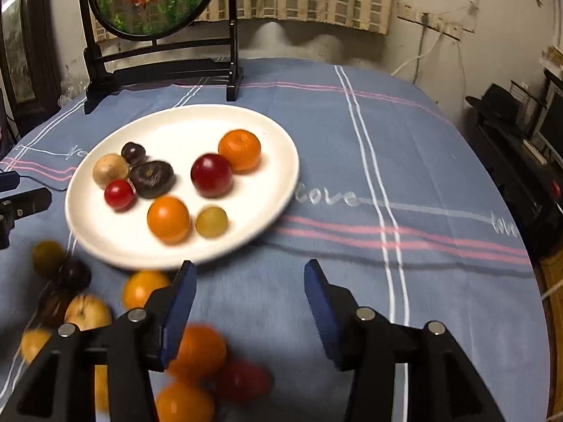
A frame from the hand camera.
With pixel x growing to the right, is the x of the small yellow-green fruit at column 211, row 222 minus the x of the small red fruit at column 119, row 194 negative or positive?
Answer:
positive
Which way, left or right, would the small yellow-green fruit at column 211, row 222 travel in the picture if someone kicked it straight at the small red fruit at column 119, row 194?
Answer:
left
